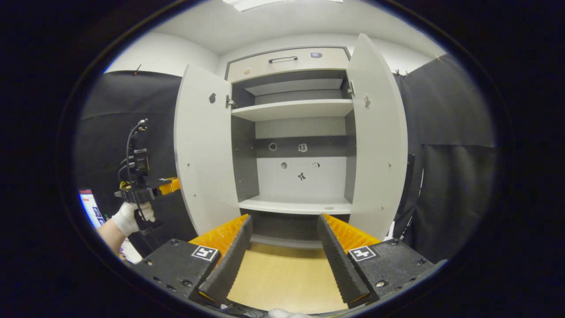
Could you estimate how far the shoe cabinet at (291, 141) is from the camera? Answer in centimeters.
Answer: Estimated at 83.6 cm.
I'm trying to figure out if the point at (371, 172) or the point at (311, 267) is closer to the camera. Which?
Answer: The point at (371, 172) is closer.
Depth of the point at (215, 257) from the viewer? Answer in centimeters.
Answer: Estimated at 6.6 cm.
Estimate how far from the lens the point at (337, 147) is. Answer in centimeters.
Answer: Depth: 77.0 cm.
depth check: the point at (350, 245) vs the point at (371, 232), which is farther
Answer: Looks like the point at (371, 232).
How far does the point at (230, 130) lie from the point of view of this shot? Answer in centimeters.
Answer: It's roughly 54.7 cm from the lens.
